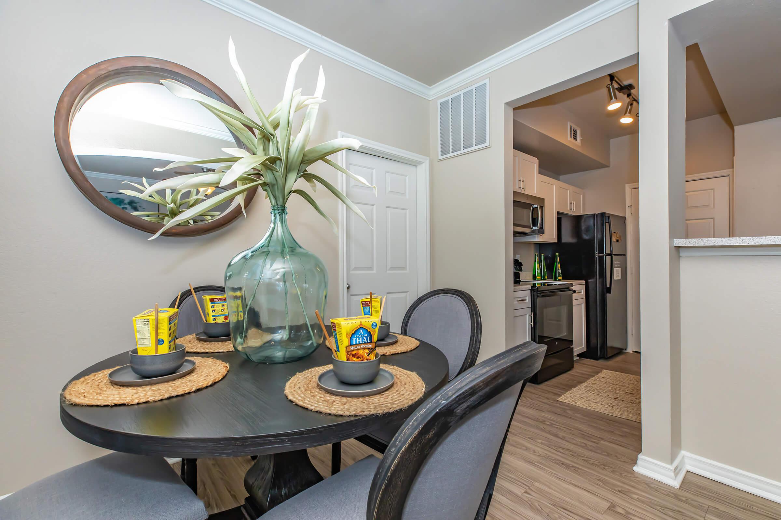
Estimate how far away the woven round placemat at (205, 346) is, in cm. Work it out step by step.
Edges: (177, 342), (232, 344)
True size ≈ 20.0 cm
Size in the image = √((232 − 177)² + (344 − 342)²) = 55 px
Focal length ≈ 370 px
Distance = focal length × true size / size in the image = 370 × 20.0 / 55 = 134.5 cm
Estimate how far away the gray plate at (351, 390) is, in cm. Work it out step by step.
Edges: (317, 384), (393, 382)
True size ≈ 18.8 cm
Size in the image = √((393 − 317)² + (384 − 382)²) = 76 px
Distance = focal length × true size / size in the image = 370 × 18.8 / 76 = 91.5 cm
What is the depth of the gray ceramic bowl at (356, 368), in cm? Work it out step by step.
Edges: (333, 371), (380, 366)
True size ≈ 11.4 cm
Size in the image = √((380 − 333)² + (371 − 366)²) = 47 px
Distance = focal length × true size / size in the image = 370 × 11.4 / 47 = 89.7 cm
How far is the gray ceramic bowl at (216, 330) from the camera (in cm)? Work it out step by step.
Edges: (203, 330), (230, 328)
True size ≈ 10.8 cm
Size in the image = √((230 − 203)² + (330 − 328)²) = 27 px
Distance = focal length × true size / size in the image = 370 × 10.8 / 27 = 148.0 cm
